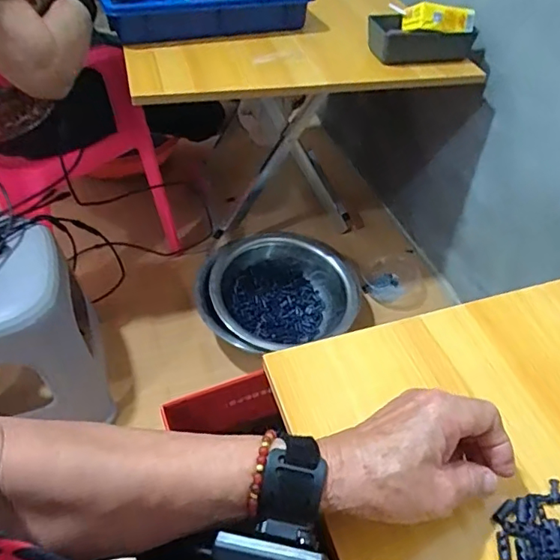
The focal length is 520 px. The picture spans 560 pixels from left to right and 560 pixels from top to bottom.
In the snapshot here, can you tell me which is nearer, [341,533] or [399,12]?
[341,533]

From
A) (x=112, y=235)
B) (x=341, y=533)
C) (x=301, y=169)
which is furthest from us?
(x=301, y=169)

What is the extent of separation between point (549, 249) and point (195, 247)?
2.530 feet

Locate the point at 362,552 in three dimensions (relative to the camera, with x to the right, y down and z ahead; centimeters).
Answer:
(5.5, 18.1, 34.0)

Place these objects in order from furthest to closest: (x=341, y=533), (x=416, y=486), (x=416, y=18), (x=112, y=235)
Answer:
(x=112, y=235) → (x=416, y=18) → (x=341, y=533) → (x=416, y=486)

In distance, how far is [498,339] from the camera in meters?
0.468

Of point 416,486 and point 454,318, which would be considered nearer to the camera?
point 416,486

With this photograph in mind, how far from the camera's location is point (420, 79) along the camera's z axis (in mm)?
881

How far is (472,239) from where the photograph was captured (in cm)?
110.4

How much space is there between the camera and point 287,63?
3.054 ft

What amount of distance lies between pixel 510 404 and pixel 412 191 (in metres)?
0.914

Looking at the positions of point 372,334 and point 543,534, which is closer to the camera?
point 543,534

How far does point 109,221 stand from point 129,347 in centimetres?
31.0

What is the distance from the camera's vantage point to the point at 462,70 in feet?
2.939

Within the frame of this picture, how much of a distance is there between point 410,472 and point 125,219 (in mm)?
1051

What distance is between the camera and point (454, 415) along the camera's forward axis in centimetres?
32.2

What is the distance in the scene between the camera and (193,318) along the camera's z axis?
1.140m

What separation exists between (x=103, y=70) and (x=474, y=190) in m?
0.758

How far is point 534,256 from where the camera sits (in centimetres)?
92.5

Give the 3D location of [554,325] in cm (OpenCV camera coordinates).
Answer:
(27.0, 4.5, 49.4)

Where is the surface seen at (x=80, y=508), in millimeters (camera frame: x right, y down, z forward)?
(-111, 128, 295)

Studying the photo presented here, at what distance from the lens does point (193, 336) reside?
1.137 meters

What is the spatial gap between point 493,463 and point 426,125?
1.265 m
